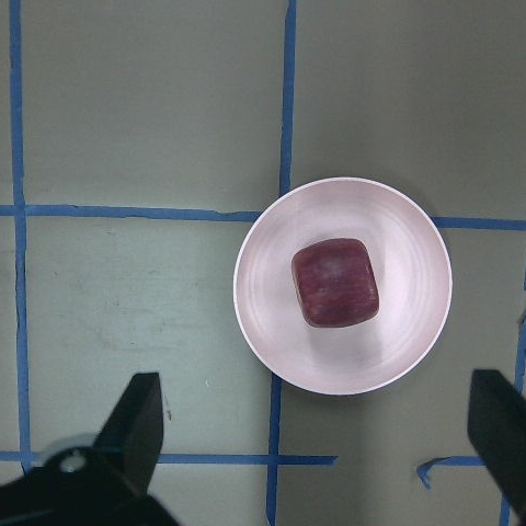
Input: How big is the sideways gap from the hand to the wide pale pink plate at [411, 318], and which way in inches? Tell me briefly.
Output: Something like 4.2 inches to the right.
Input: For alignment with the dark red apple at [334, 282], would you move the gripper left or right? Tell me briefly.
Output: Right.
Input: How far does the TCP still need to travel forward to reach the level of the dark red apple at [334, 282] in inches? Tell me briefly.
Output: 9.3 inches along the approach axis.
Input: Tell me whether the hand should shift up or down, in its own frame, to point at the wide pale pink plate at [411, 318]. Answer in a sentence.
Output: It's down.
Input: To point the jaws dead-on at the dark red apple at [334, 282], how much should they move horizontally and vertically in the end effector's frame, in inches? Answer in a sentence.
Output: Move 1.1 inches to the right and 1.1 inches down.
